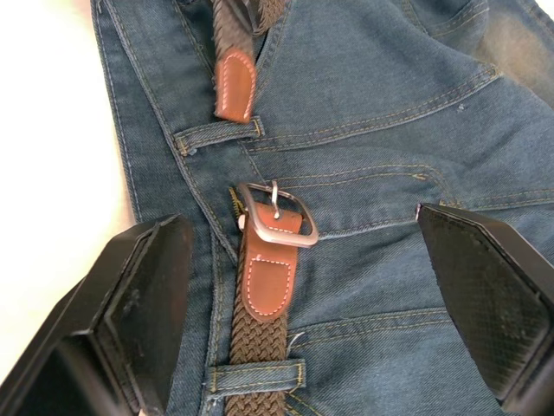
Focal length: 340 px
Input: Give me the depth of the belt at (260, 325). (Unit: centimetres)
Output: 14.6 centimetres
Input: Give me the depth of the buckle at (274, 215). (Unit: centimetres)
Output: 15.3 centimetres
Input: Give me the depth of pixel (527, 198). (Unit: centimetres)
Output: 24.0 centimetres
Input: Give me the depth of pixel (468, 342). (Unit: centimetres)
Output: 7.6 centimetres
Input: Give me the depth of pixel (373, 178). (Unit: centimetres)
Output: 20.1 centimetres
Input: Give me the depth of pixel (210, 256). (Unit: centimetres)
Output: 15.3 centimetres
